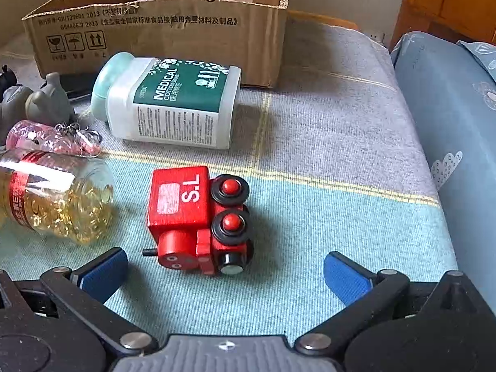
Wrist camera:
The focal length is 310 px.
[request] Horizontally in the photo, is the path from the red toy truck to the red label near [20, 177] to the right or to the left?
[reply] left
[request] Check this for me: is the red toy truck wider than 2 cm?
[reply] yes
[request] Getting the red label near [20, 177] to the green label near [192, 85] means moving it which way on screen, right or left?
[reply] right
